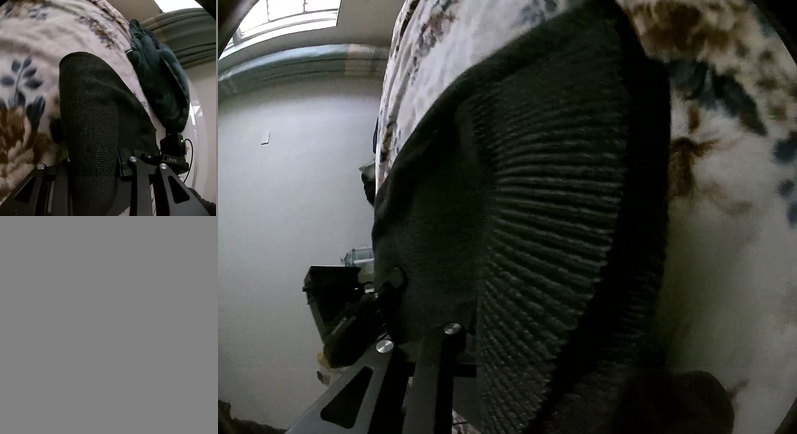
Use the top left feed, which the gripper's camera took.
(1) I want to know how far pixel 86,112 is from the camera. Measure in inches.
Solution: approximately 3.2 inches
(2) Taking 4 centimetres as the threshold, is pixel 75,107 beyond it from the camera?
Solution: yes
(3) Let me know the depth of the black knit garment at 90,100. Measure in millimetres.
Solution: approximately 87 millimetres
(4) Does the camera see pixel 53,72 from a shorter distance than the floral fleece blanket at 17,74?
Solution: no
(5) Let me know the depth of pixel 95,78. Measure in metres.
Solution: approximately 0.105 metres
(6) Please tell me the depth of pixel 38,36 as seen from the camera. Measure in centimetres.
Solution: approximately 12.8 centimetres
